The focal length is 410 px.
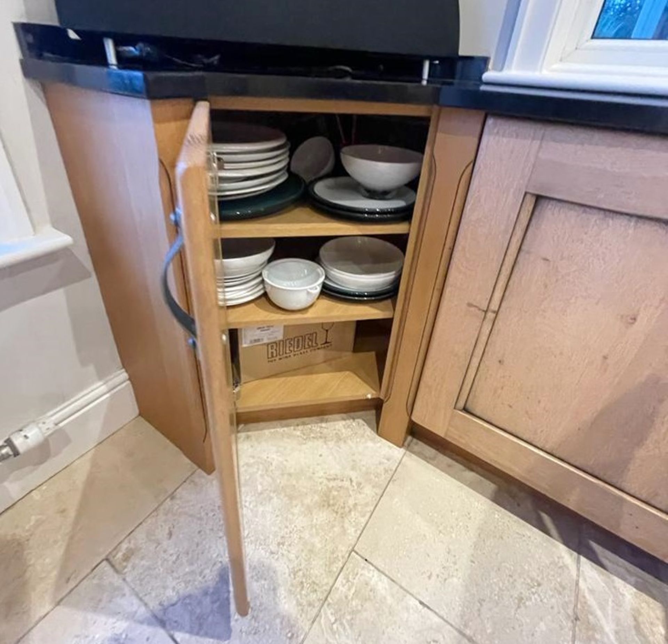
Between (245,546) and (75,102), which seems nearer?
(75,102)

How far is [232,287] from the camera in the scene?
928 mm

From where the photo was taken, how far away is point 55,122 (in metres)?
0.76

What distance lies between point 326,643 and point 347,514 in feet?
0.86

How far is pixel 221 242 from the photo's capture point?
3.10ft

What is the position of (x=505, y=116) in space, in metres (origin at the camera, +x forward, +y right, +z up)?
(0.65, 0.27, 0.32)

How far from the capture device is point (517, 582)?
906 millimetres

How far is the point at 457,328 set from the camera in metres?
0.88

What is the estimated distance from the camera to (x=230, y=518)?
1.79 ft

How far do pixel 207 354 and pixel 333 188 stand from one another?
66 centimetres

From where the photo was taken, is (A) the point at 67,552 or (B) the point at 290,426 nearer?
(A) the point at 67,552

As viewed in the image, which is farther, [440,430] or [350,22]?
[440,430]

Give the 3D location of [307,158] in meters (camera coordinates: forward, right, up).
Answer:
(1.11, -0.07, 0.44)

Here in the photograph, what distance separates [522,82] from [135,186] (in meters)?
0.68

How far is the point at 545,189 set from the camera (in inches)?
26.2

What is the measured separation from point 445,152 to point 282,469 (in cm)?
85

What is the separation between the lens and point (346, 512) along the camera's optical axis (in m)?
1.01

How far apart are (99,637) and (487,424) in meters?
0.89

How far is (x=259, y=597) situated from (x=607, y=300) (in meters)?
0.87

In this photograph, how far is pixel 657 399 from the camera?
0.72 metres

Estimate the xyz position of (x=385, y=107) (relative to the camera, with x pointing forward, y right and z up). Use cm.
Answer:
(72, 9, 37)
